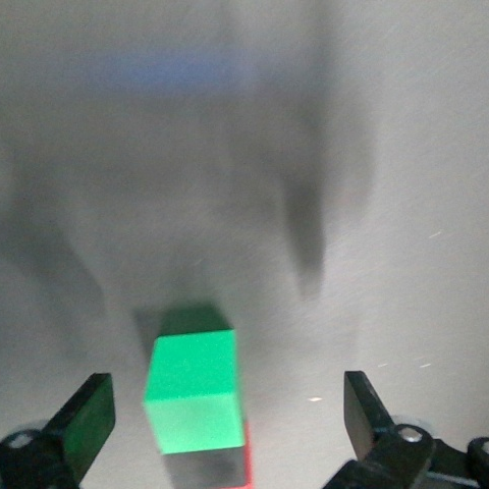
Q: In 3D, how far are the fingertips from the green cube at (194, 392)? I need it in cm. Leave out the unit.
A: 3.1
